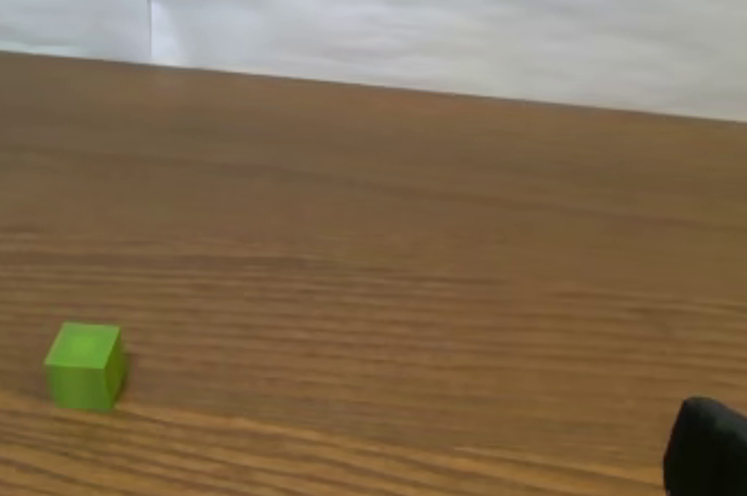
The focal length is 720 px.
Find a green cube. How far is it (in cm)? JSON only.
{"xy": [86, 367], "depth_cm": 30.5}
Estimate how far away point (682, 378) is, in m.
0.353
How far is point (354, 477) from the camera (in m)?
0.295
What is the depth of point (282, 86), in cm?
62.2
